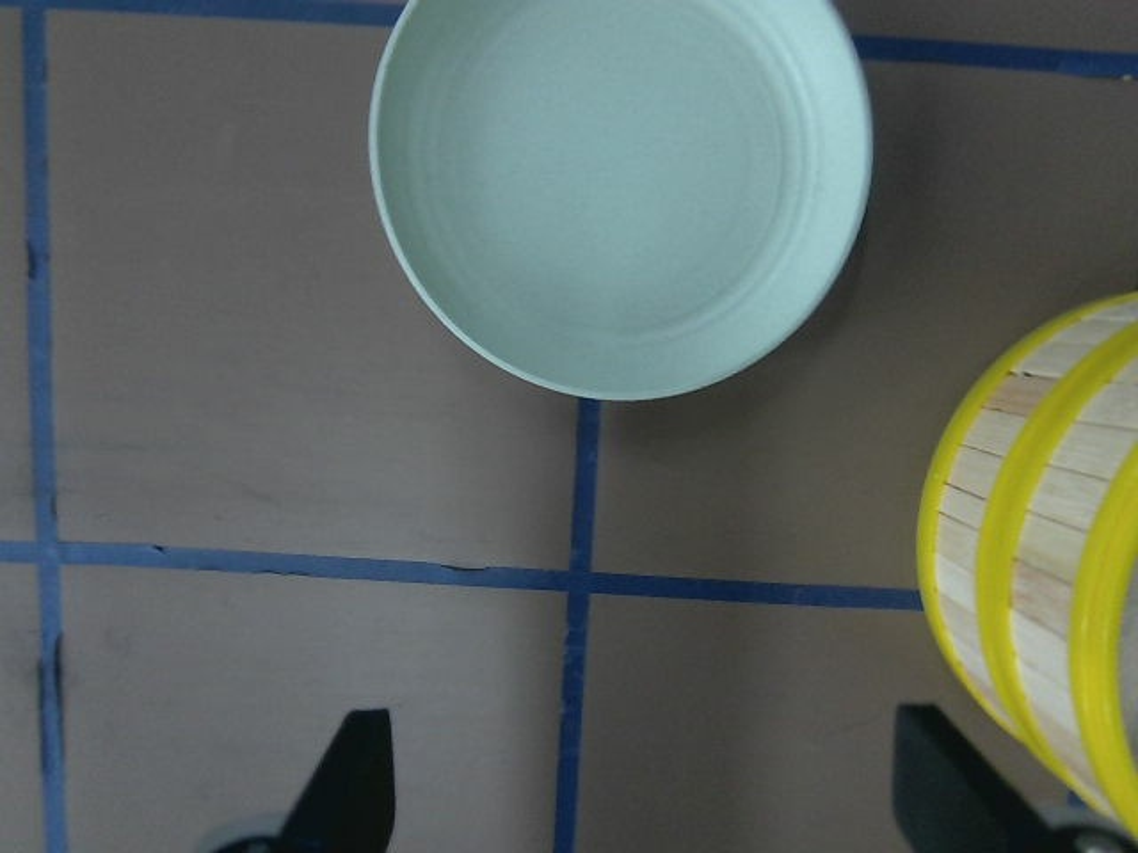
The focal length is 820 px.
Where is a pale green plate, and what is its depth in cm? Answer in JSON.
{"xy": [623, 185], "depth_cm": 34.9}
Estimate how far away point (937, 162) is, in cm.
35.4
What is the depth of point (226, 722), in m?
0.38
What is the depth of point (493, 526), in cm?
36.7
